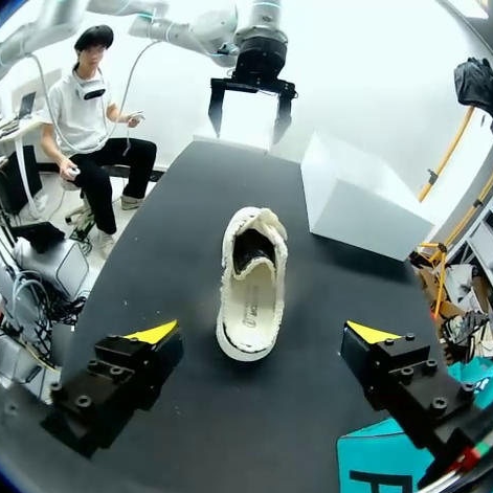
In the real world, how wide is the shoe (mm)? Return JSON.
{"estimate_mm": 77}
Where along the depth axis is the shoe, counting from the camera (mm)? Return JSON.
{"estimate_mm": 314}
